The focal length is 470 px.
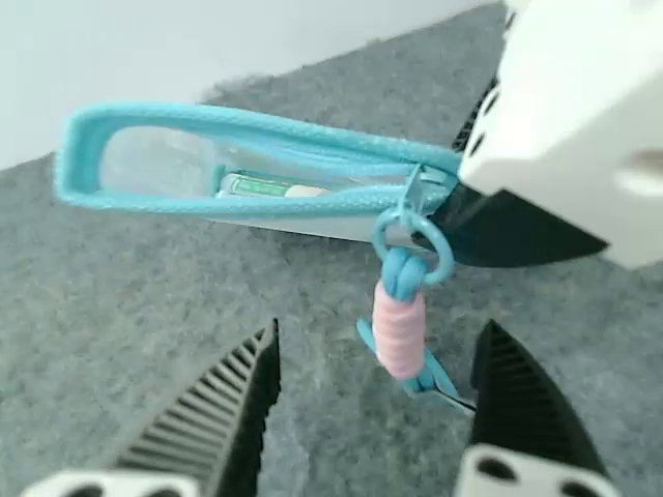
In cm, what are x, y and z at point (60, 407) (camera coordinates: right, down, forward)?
(-14.7, 8.5, 25.5)

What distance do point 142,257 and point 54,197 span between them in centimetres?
12.1

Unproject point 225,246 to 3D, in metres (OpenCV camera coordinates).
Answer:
(-0.067, -0.003, 0.297)

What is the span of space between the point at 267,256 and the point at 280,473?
12.3 cm

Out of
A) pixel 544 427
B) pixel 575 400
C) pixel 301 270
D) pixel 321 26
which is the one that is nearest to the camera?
pixel 544 427

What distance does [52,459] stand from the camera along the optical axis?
0.780 ft

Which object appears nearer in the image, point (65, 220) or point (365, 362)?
point (365, 362)

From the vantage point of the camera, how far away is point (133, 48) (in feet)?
1.190

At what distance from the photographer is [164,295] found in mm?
288

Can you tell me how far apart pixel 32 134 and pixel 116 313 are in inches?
8.29

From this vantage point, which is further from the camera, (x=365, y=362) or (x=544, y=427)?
(x=365, y=362)

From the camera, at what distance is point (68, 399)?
0.257m

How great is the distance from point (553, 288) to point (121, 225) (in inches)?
11.14

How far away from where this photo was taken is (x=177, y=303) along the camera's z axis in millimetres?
282

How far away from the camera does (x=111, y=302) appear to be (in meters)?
0.294

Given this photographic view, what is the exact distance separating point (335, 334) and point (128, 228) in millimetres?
180

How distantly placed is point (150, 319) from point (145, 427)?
0.207 m

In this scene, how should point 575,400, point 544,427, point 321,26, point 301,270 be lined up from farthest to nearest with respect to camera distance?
point 321,26 > point 301,270 > point 575,400 > point 544,427

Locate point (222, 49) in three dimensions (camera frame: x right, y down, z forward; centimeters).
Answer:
(-8.9, -16.6, 38.6)

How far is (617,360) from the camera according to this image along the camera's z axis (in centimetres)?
21.2

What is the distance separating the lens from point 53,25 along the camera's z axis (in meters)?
0.333

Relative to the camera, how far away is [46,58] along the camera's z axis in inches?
13.79

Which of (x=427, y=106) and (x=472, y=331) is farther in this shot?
(x=427, y=106)
